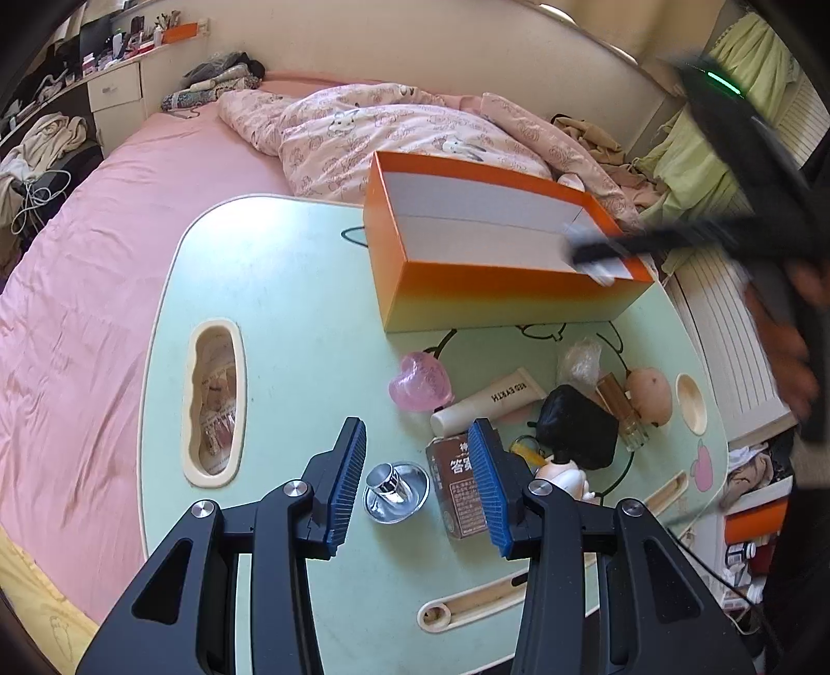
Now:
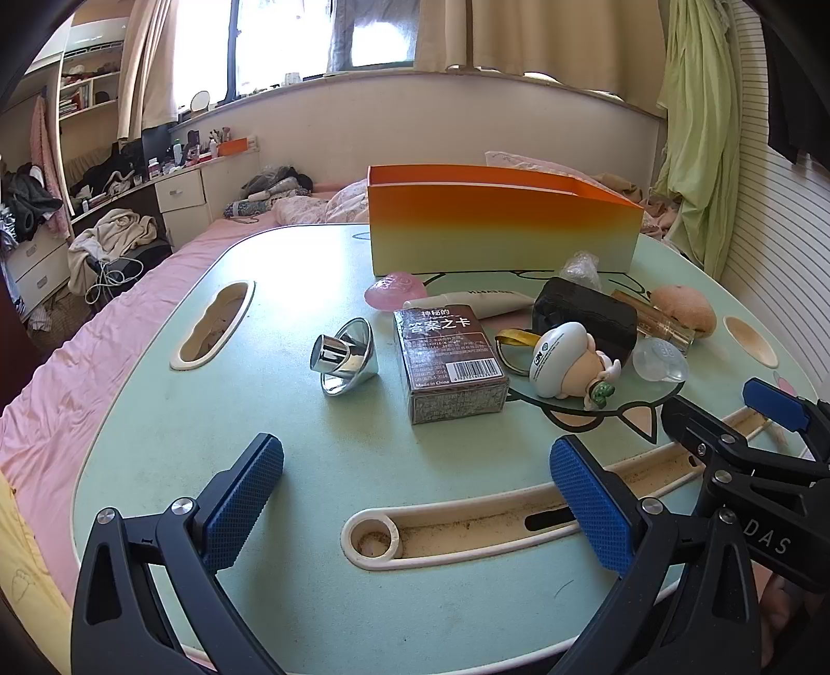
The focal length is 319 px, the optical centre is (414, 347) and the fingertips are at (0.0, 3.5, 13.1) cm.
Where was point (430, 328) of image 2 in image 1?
[468, 468]
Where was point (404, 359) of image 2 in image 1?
[451, 503]
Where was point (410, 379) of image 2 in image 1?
[458, 526]
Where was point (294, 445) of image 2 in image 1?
[367, 569]
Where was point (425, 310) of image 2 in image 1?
[461, 439]
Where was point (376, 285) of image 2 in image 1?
[400, 379]
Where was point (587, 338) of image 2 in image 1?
[581, 483]
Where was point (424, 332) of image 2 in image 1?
[463, 472]
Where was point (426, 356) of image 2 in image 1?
[468, 502]
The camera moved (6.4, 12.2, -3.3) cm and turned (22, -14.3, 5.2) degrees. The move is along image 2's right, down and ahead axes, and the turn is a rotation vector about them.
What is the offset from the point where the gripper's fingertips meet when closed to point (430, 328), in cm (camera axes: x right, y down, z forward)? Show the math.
Match in image 1: (468, 468)
Lens distortion: small
With the camera's turn undone = (468, 468) rotated by (-22, 14.3, -5.2) degrees = (609, 654)
Disparity in y = 654 − 328 = 326 px
Pixels from centre = 654 − 347 = 307 px
Depth = (focal length × move down − pixels from centre × move ahead) / disparity = (319 × 12.2 − 307 × (-3.3)) / 326 = (3891.8 − (-1013.1)) / 326 = 4904.9 / 326 = 15.0 cm
Right of the camera = (x − centre x) × depth / focal length = (430 − 414) × 15.0 / 319 = 0.8 cm
Down from the camera = (y − centre y) × depth / focal length = (328 − 347) × 15.0 / 319 = -0.9 cm
From the fingertips = (right, down, depth) − fingertips = (0.8, -0.9, 15.0) − (0.0, 3.5, 13.1) = (0.8, -4.4, 1.9) cm
Would the fingertips close on that exact spot? no
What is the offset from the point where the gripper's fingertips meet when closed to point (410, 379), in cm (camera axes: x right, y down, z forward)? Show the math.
Match in image 1: (458, 526)
Lens distortion: too large to triangulate
Estimated depth ≈ 12.2 cm
Right of the camera = (x − centre x) × depth / focal length = (410 − 414) × 12.2 / 319 = -0.2 cm
Down from the camera = (y − centre y) × depth / focal length = (379 − 347) × 12.2 / 319 = 1.2 cm
From the fingertips = (right, down, depth) − fingertips = (-0.2, 1.2, 12.2) − (0.0, 3.5, 13.1) = (-0.2, -2.3, -0.9) cm
Would the fingertips close on that exact spot? no
